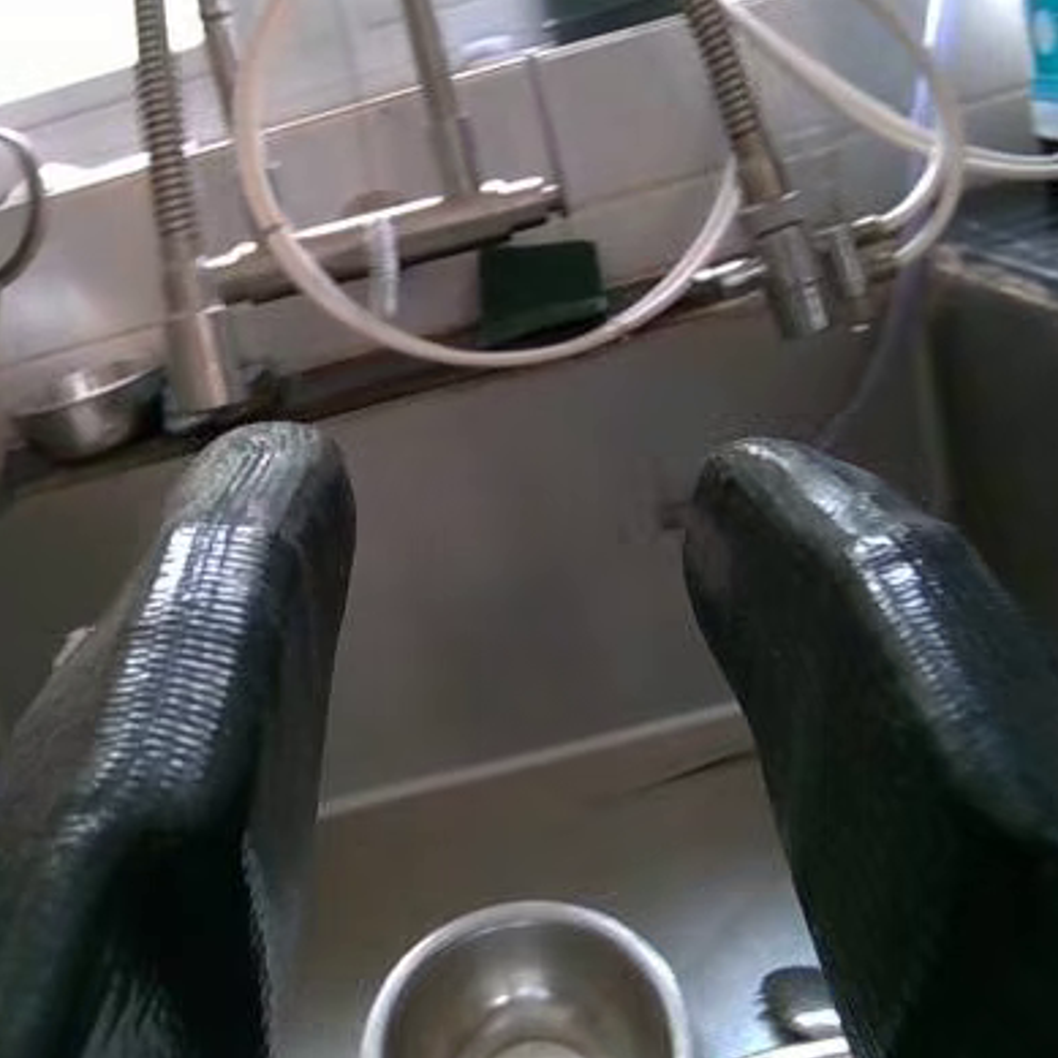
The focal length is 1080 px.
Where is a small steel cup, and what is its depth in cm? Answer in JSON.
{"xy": [526, 1002], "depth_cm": 40.5}
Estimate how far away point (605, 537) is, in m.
0.531
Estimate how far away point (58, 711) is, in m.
0.061
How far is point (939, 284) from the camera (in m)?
0.476
